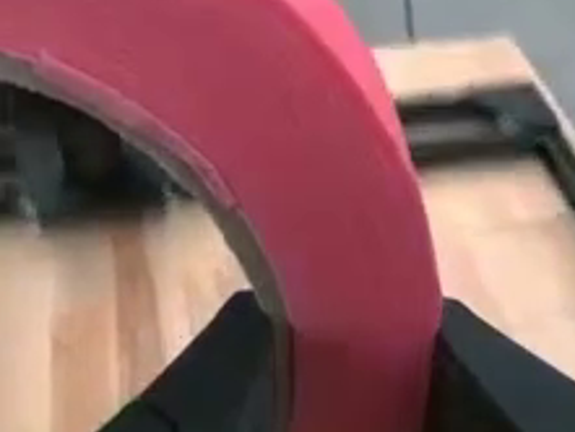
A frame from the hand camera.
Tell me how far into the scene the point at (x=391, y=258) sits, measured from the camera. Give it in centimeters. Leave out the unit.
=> 9.1
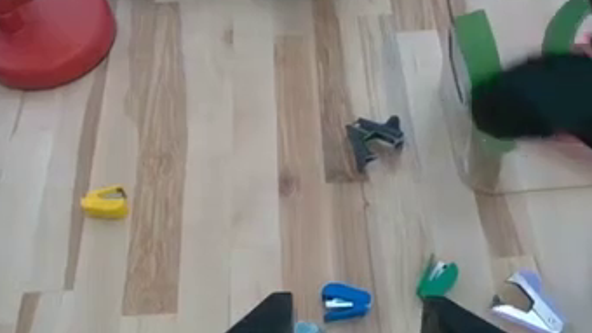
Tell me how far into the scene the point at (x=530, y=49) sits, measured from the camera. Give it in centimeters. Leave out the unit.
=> 59.9
